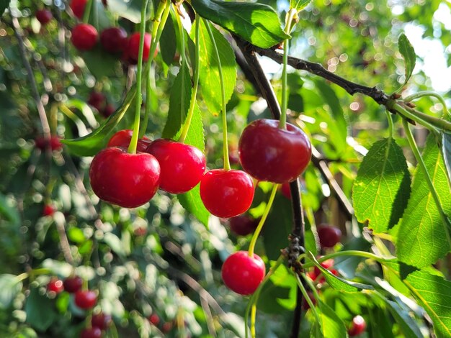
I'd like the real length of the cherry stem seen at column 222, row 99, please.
Roughly 4.7 cm

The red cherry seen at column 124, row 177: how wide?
Roughly 1.9 cm

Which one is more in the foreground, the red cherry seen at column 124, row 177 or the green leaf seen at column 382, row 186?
The red cherry

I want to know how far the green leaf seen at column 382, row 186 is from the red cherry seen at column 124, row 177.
Roughly 8.9 cm

